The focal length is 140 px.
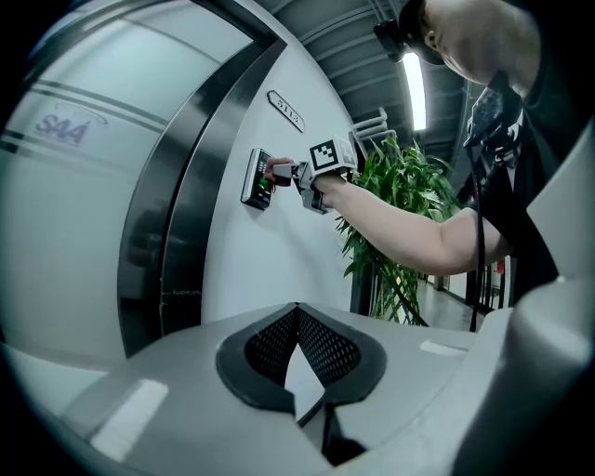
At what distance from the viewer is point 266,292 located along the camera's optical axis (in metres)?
0.410

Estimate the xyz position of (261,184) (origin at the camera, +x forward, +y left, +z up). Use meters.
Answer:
(0.386, 0.106, 0.150)

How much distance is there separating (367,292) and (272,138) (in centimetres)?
143.2

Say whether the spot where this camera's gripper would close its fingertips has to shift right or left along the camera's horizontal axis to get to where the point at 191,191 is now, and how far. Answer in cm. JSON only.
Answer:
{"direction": "left", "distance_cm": 22.7}

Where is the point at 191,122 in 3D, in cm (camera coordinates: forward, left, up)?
(24.1, 26.9, 28.7)

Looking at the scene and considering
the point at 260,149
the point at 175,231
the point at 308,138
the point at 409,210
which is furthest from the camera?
the point at 308,138

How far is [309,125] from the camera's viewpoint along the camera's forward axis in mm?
706

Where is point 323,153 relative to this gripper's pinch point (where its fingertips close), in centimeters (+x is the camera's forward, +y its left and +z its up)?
(13.9, -4.0, 21.4)

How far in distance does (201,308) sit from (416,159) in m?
0.968

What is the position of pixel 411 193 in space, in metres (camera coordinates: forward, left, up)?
(0.532, -0.523, 0.197)

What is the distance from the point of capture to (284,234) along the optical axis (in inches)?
19.30

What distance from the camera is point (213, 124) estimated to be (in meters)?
0.266

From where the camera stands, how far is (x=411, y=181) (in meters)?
0.561

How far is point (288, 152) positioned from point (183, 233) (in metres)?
0.508

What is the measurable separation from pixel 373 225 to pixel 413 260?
10.4cm

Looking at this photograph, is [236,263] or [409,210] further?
[409,210]

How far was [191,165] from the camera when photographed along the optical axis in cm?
23.9

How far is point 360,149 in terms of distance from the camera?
5.453 ft

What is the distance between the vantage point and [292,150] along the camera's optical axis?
1.855ft

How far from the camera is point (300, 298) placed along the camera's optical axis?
53.4cm

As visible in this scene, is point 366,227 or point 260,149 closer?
point 366,227

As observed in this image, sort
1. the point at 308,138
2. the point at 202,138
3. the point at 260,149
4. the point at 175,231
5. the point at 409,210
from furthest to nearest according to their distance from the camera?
the point at 308,138 → the point at 409,210 → the point at 260,149 → the point at 202,138 → the point at 175,231

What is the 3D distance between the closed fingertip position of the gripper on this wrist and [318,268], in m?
0.556

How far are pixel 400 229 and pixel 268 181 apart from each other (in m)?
0.365

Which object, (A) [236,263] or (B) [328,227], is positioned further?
(B) [328,227]

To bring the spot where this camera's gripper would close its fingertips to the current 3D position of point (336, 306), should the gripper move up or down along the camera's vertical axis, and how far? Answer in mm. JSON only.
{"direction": "down", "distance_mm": 371}

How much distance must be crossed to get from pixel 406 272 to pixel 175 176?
917 millimetres
